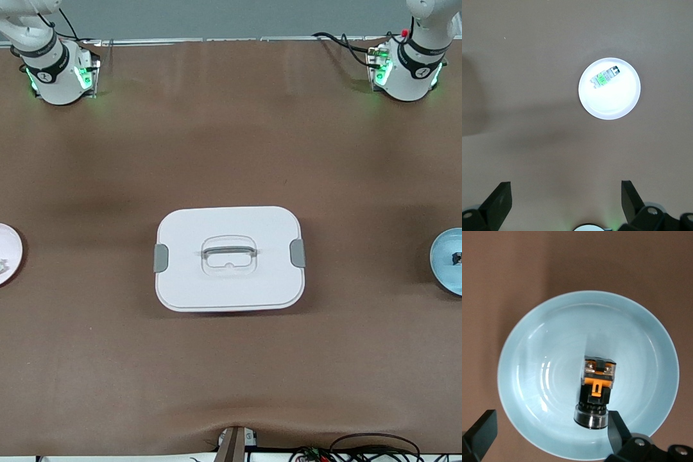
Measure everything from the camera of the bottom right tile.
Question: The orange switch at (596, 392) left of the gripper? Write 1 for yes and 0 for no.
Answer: 0

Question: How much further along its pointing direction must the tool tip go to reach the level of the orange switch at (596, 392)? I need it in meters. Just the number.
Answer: 0.012

